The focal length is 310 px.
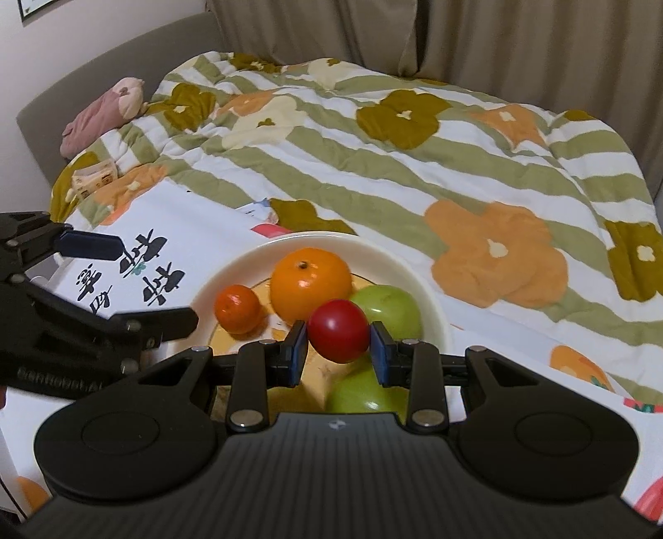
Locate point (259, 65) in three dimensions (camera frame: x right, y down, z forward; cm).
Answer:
(-36.7, -91.9, 125.3)

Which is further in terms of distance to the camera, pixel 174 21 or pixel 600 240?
pixel 174 21

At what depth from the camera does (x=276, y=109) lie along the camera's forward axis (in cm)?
88.1

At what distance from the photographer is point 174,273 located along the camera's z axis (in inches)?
11.57

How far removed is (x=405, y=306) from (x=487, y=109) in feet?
3.031

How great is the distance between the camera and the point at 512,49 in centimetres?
75.5

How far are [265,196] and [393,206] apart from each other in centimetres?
28.3

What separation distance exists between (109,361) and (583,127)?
3.378 ft

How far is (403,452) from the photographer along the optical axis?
0.047 metres

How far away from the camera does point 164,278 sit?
28.9cm

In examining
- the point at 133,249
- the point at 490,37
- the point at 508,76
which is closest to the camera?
the point at 133,249

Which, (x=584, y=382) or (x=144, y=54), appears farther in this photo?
(x=144, y=54)

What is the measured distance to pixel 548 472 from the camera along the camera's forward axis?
34mm

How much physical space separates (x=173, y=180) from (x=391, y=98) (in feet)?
2.238

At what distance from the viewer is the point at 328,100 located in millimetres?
880

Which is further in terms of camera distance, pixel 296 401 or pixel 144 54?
pixel 144 54

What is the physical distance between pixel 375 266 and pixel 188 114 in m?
1.031

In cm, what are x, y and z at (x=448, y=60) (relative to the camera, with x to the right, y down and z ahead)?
(41.2, -71.7, 91.0)

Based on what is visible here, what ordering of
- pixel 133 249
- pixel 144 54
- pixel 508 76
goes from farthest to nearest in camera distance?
pixel 144 54, pixel 508 76, pixel 133 249

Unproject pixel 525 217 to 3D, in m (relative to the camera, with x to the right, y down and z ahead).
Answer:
(0.364, -0.074, 0.510)

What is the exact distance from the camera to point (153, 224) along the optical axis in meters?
0.349

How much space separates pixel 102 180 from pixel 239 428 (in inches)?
39.96

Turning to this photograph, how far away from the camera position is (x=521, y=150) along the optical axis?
66.1cm
